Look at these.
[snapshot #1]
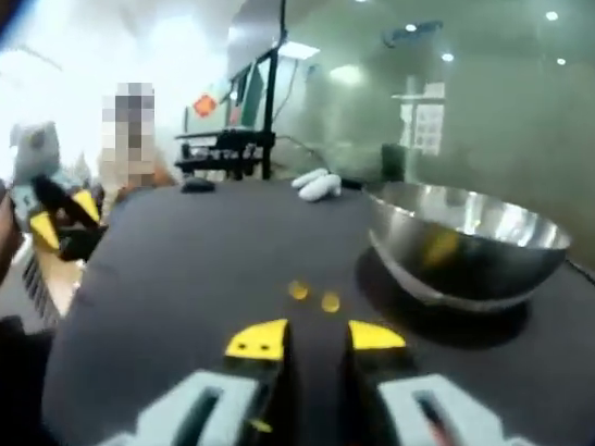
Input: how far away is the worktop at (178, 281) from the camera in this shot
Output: about 198 millimetres
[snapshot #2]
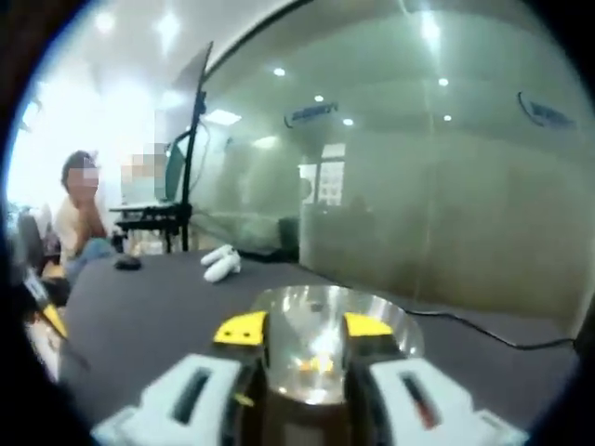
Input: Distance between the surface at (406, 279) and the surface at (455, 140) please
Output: about 384 millimetres
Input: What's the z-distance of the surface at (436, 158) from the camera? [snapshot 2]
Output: about 382 millimetres
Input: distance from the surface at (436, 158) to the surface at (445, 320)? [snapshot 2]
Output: about 373 millimetres
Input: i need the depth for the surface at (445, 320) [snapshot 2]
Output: about 293 millimetres
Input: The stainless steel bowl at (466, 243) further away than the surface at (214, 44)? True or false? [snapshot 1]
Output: false
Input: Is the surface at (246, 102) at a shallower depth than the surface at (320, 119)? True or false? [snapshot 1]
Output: true
